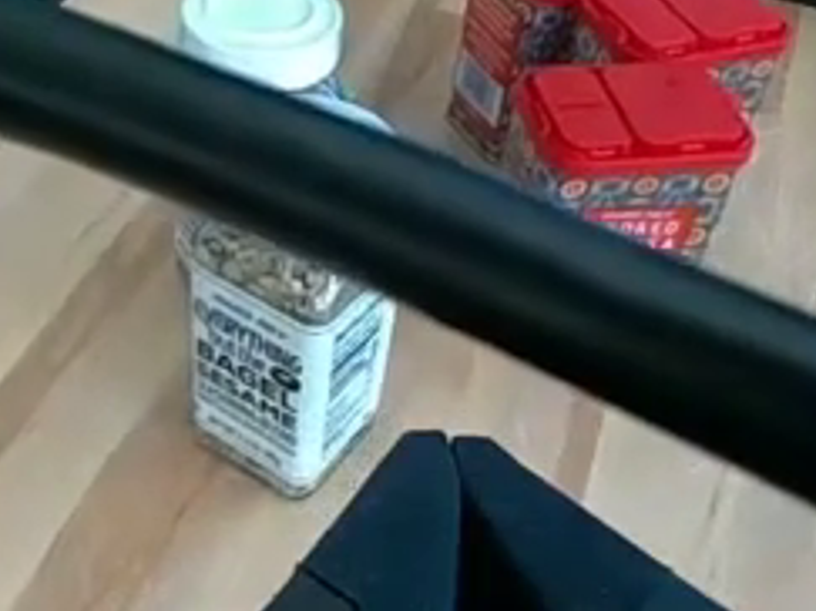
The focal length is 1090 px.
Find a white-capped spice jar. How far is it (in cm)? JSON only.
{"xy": [287, 354], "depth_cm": 27.2}
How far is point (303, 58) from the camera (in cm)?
28.9
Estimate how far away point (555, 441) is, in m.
0.34
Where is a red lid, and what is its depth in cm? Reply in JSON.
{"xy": [616, 119], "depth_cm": 32.1}
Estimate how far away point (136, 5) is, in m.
0.50
